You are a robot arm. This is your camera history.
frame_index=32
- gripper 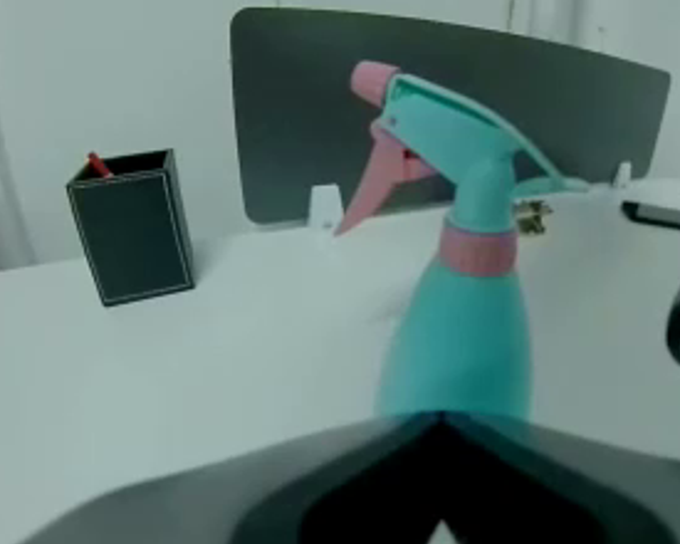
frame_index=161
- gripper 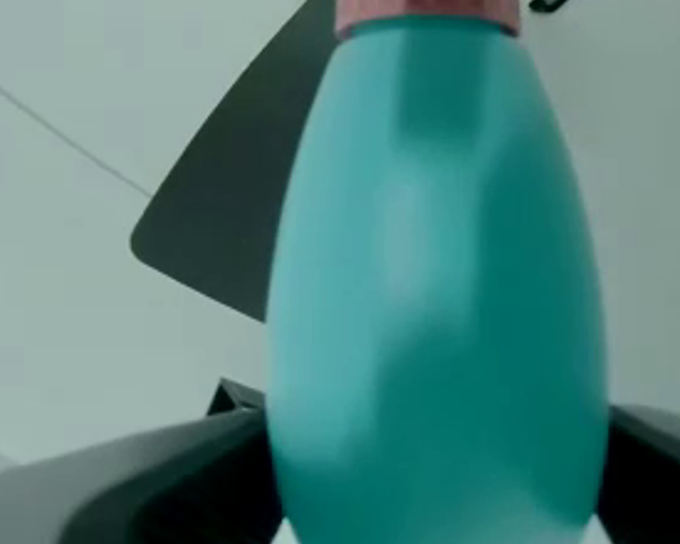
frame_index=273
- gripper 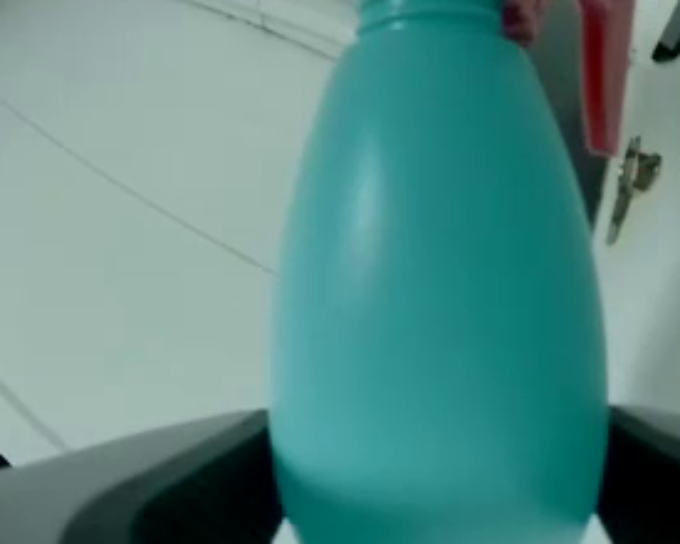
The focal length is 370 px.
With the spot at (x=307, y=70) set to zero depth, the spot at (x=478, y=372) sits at -737 mm.
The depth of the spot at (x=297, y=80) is 788 mm.
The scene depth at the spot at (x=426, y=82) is 62 mm.
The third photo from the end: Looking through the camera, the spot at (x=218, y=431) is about 233 mm away.
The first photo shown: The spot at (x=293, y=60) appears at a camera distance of 350 mm.
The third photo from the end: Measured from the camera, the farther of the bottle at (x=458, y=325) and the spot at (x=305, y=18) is the spot at (x=305, y=18).
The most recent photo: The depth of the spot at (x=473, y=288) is 60 mm.
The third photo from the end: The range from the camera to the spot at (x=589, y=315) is 295 mm.
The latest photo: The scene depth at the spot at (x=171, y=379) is 622 mm.
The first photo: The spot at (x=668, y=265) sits 347 mm from the camera.
